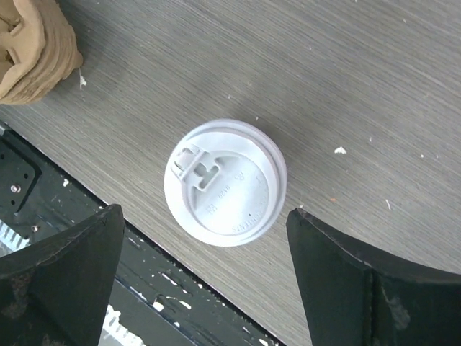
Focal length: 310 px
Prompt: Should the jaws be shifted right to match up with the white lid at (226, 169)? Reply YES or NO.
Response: YES

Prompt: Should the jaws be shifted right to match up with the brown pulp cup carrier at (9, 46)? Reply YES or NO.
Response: NO

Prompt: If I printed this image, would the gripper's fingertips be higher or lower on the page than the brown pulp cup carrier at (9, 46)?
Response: lower

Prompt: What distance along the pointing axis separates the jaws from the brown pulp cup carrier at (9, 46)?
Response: 0.224 m

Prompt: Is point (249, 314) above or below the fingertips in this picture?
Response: below

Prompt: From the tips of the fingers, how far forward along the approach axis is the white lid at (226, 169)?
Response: 0.059 m

